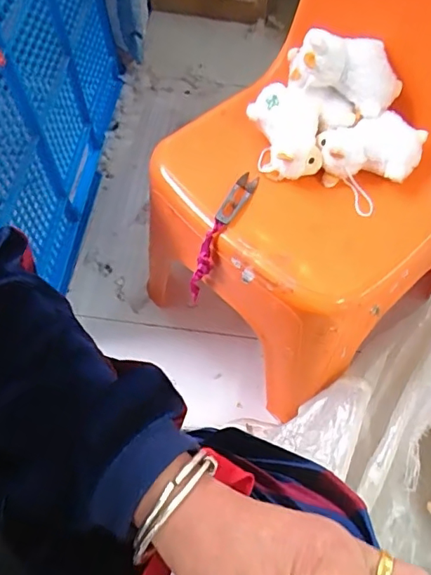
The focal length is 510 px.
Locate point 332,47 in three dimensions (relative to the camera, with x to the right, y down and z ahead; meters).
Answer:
(0.133, -0.272, 0.588)

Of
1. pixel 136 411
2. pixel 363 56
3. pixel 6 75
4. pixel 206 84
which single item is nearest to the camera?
pixel 136 411

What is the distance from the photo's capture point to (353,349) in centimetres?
64.4

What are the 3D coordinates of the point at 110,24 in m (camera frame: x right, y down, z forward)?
(-0.198, -0.500, 1.008)

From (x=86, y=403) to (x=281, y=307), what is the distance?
30.9cm

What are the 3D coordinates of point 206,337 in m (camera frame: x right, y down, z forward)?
(-0.016, 0.085, 0.877)

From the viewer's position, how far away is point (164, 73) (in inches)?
45.83

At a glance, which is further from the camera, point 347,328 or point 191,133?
point 191,133

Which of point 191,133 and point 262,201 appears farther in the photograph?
point 191,133

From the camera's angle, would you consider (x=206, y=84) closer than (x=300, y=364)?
No

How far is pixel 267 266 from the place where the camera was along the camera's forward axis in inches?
22.13

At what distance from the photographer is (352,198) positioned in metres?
0.637

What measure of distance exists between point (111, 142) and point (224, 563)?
0.909 m

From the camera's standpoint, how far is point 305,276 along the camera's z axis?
55.3 cm

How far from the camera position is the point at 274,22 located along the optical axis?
3.955 ft

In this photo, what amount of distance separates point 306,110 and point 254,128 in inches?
2.66

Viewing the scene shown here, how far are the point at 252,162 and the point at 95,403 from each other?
43.6 centimetres

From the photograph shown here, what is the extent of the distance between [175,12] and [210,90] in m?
0.279

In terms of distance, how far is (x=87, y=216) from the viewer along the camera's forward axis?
978 mm

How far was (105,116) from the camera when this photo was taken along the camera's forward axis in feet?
3.410

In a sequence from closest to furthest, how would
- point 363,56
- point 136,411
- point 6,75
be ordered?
point 136,411
point 363,56
point 6,75

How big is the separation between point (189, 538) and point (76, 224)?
2.491ft

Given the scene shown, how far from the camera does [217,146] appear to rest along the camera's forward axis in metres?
0.671
